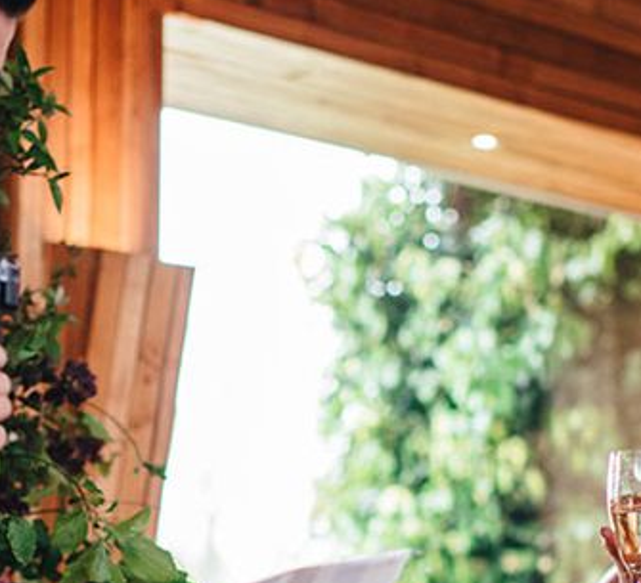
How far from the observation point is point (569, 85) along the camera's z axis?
549 centimetres

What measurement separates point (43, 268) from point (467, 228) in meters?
4.00

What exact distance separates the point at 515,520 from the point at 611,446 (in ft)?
1.54

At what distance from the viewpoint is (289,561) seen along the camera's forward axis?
7320mm

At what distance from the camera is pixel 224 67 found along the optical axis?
16.5 feet

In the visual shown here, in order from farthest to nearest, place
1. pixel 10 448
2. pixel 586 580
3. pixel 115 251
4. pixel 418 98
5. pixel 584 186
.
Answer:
pixel 586 580, pixel 584 186, pixel 418 98, pixel 115 251, pixel 10 448

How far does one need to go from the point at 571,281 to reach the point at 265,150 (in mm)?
1411

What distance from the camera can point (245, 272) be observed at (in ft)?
23.8

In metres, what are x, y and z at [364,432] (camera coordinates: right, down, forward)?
(0.16, 0.53, 7.76)

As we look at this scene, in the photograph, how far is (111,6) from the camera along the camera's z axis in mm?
4459

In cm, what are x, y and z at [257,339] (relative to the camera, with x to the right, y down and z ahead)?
(-22, 17, 735)

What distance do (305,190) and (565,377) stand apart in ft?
3.99

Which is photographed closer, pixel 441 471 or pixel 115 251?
pixel 115 251

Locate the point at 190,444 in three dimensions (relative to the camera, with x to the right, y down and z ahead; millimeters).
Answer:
(-423, 498, 6793)

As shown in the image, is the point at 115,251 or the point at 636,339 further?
the point at 636,339

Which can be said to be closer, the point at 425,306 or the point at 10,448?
the point at 10,448

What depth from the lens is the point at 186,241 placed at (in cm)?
675

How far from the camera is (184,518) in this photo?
6.83m

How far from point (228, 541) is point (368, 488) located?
893mm

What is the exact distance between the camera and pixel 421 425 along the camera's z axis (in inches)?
307

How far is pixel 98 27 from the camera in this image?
443 centimetres

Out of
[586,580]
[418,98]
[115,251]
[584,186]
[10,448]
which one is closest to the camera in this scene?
[10,448]

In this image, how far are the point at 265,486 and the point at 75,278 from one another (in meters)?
3.17
